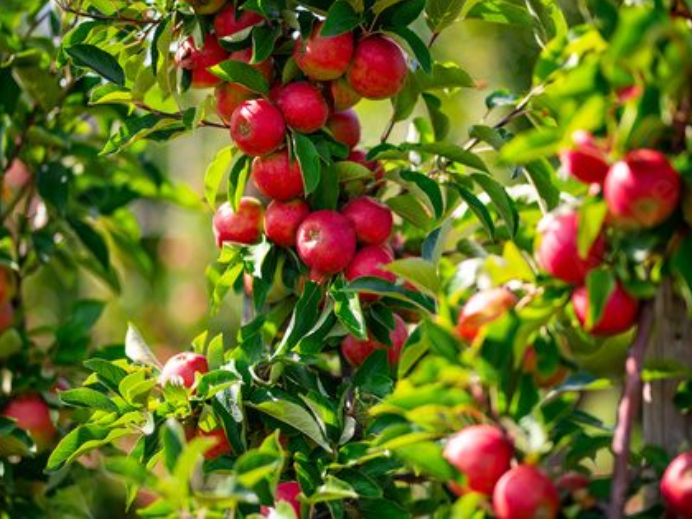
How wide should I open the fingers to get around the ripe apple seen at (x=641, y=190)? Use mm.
Approximately 73 millimeters.
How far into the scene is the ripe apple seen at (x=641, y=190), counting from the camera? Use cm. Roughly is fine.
Somewhere near 104 centimeters.
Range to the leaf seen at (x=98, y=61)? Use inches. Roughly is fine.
About 60 inches.
